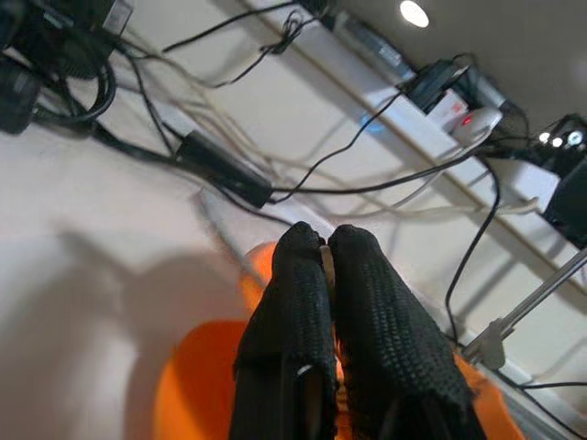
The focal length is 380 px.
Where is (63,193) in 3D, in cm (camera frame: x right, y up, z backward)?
(-15.7, 1.8, -24.6)

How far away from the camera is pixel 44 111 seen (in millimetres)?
294

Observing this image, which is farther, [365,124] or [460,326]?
[460,326]

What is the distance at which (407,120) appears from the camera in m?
0.505

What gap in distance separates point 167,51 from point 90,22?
4.13 inches

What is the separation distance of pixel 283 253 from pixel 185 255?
0.215 meters

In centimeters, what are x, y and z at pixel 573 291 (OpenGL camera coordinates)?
(45.5, -11.7, -60.7)

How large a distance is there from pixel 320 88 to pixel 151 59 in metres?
0.232

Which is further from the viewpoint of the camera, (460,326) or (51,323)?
(460,326)

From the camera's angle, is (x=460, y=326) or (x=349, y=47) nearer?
(x=349, y=47)

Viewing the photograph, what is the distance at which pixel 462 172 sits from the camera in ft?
1.725

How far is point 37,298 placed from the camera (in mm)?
167

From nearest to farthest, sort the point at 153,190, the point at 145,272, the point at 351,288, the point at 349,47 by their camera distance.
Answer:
1. the point at 351,288
2. the point at 145,272
3. the point at 153,190
4. the point at 349,47

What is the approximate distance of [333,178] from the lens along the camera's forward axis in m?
0.543

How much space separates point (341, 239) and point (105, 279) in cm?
16.9

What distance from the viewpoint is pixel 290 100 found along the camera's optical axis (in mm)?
523

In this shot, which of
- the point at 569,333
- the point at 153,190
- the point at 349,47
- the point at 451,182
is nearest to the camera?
the point at 153,190

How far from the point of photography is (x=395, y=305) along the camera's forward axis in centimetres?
6.3

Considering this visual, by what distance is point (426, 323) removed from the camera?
63 mm

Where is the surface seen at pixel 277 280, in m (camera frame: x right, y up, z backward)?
(-0.004, -0.012, -0.072)

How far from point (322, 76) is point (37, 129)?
0.352 metres

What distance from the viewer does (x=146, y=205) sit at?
0.308 metres

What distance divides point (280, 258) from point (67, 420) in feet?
0.380
